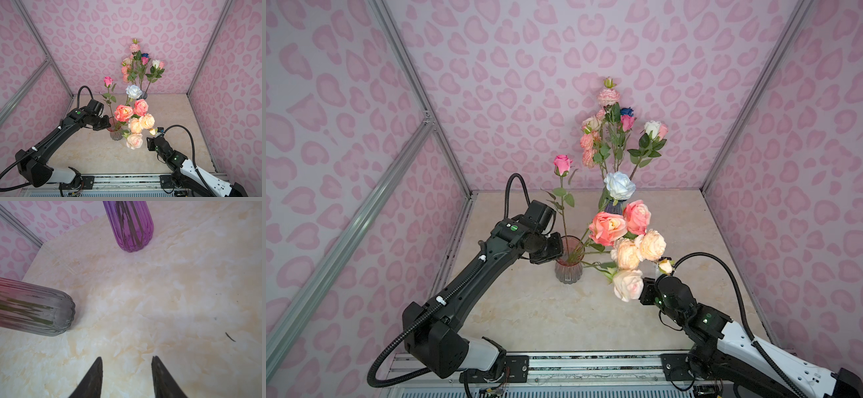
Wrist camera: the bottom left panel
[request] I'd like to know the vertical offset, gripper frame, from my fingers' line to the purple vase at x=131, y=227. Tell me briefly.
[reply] 113mm up relative to the gripper axis.
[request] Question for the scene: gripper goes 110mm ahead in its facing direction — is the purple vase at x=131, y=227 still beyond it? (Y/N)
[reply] Y
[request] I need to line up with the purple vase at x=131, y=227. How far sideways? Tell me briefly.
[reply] Close to 15mm right.
